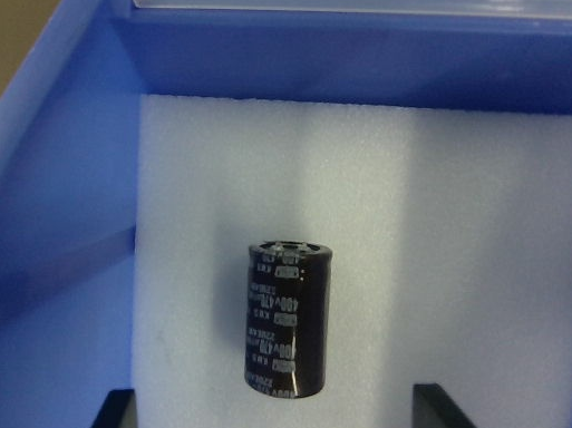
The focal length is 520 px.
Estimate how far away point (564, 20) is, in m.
0.151
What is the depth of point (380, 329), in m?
0.203
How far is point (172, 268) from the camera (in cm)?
20.9
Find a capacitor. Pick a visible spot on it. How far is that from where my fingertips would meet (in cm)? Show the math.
Where the fingertips would meet: pixel (272, 403), depth: about 16.0 cm
Capacitor: pixel (289, 271), depth: about 17.5 cm
Ahead = object depth - fingertip depth = 17.5 - 16.0 = 1.5 cm
Right of the fingertips: about 0.7 cm
Down from the fingertips: about -3.9 cm
Straight-line distance = sqrt(ahead^2 + right^2 + down^2) = sqrt(1.5^2 + 0.7^2 + (-3.9)^2) = 4.2 cm
